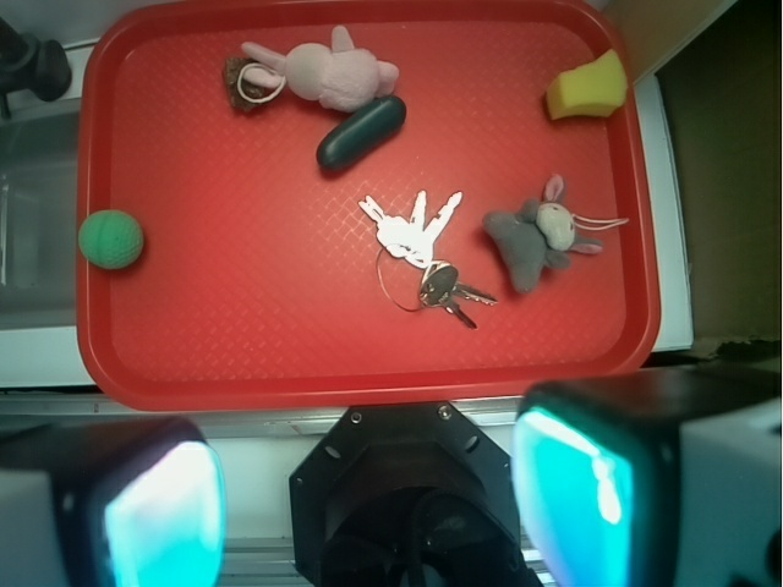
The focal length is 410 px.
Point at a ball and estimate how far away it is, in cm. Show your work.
Location: (111, 239)
Opposite edges: (78, 239), (143, 239)
Apparent size = 143 − 78 = 65 px
Real size ≈ 3.9 cm
Distance from the camera = focal length × real size ÷ apparent size = 410 × 3.9 ÷ 65 = 24.6 cm
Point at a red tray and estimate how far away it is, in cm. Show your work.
Location: (306, 367)
Opposite edges: (78, 209), (644, 191)
Apparent size = √((644 − 78)² + (209 − 191)²) = 566 px
Real size ≈ 40.8 cm
Distance from the camera = focal length × real size ÷ apparent size = 410 × 40.8 ÷ 566 = 29.6 cm
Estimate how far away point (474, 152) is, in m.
0.297
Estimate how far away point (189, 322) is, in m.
0.286
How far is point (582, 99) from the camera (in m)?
0.273
